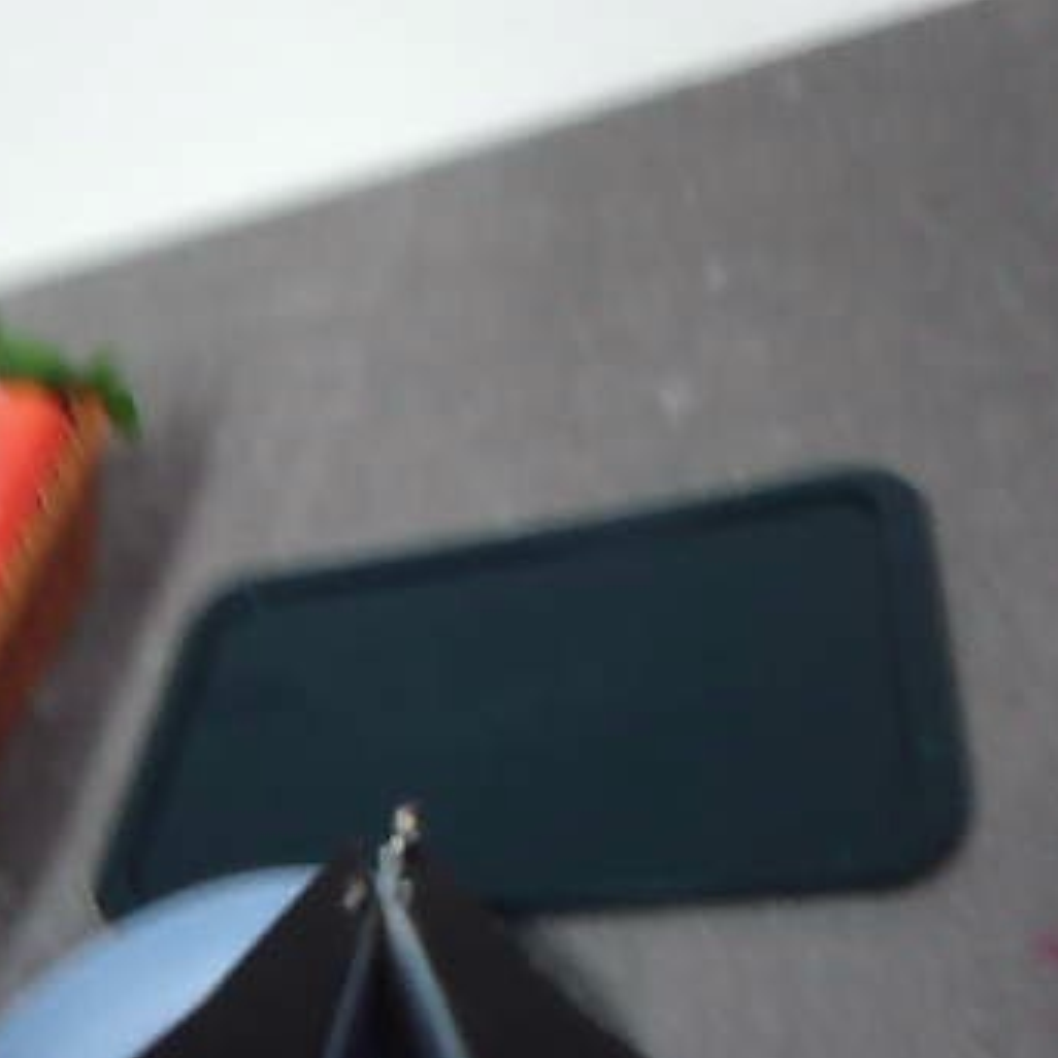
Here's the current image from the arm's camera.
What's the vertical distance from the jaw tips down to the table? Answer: Approximately 22.7 cm.
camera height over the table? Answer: Approximately 33.1 cm.
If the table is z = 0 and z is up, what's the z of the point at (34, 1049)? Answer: Approximately 1.9 cm.
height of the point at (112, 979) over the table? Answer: Approximately 1.9 cm.
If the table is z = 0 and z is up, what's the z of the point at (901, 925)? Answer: Approximately 0.0 cm.
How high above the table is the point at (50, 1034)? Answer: Approximately 1.8 cm.
